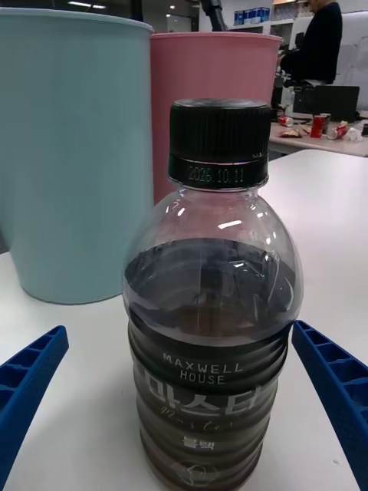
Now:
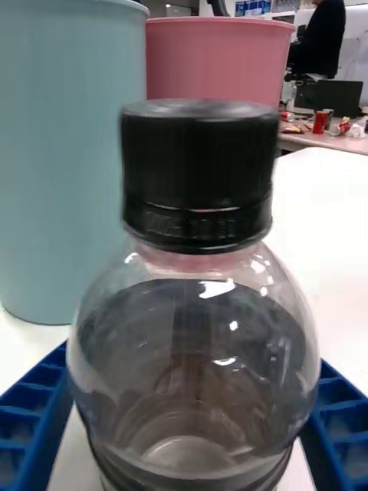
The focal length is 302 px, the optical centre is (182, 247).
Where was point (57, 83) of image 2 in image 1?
[79, 90]
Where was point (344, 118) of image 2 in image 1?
[342, 122]
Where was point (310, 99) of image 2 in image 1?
[308, 104]
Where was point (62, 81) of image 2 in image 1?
[83, 89]
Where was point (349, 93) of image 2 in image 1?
[347, 98]
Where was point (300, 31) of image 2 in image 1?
[298, 38]
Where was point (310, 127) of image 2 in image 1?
[308, 131]
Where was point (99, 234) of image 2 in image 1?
[111, 222]
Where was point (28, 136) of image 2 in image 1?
[54, 135]
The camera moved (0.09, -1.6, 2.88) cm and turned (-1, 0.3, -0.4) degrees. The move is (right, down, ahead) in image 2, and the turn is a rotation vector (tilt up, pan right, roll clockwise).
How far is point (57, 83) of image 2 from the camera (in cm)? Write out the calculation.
In image 1: (79, 90)
Lens distortion: small
Without the rotation = (79, 90) rotated by (1, -0.3, 0.4) degrees = (77, 82)
Disparity in x = 77 - 57 = 20 px
Pixels from centre = 77 - 182 = -105 px
Depth = (focal length * move right - pixels from centre * move ahead) / disparity = (302 * 0.09 - (-105) * 2.88) / 20 = (27.18 - (-302.4)) / 20 = 329.58 / 20 = 16.5 cm
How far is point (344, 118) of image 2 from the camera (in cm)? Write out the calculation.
In image 1: (342, 122)
Lens distortion: small
Without the rotation = (342, 122) rotated by (1, -0.3, 0.4) degrees = (342, 117)
Disparity in x = 342 - 344 = -2 px, too small to triangulate
Estimated depth ~ 183.0 cm
